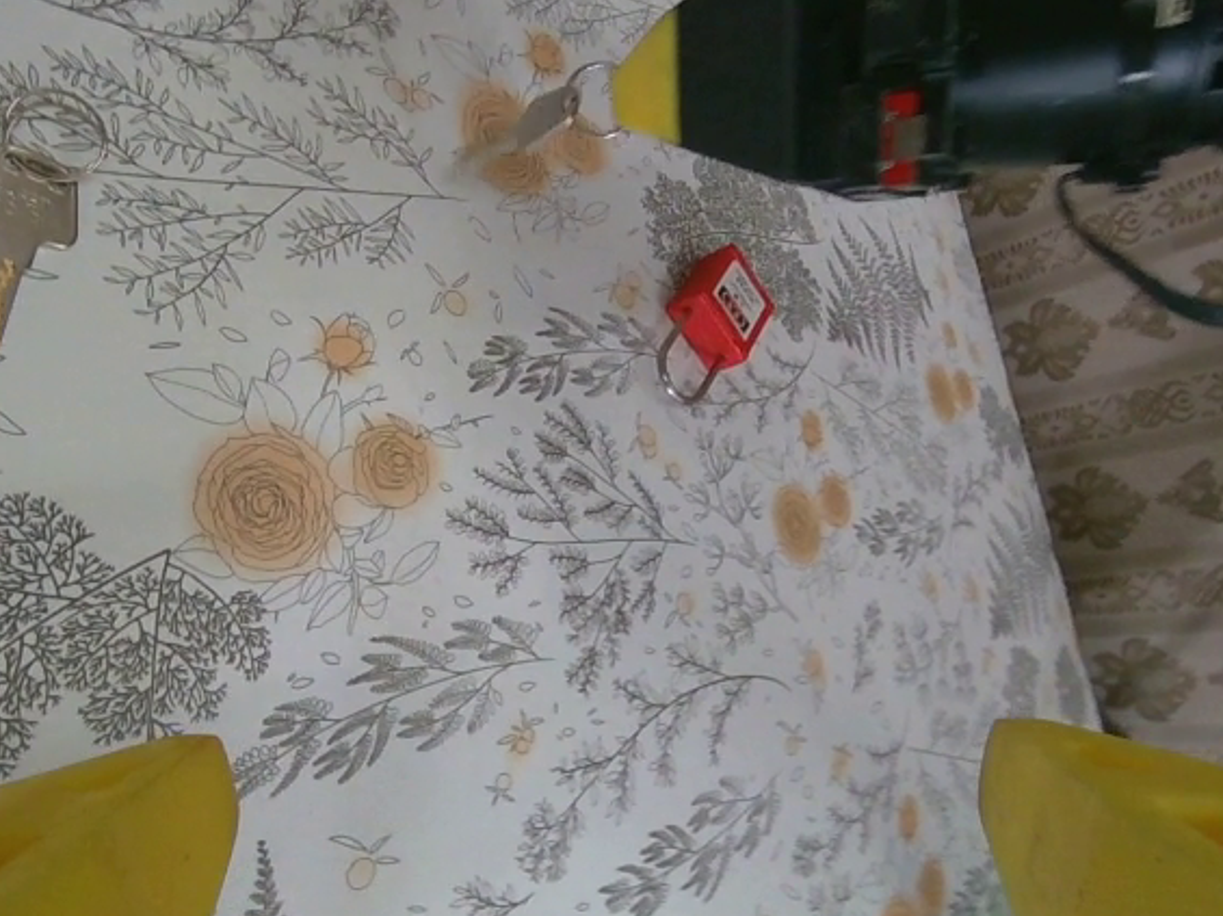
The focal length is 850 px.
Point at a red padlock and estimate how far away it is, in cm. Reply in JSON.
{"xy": [719, 308], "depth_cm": 36.6}
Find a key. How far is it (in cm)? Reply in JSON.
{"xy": [27, 211], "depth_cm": 20.4}
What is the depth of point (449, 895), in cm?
24.3
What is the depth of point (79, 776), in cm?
8.2
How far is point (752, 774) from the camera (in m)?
0.348
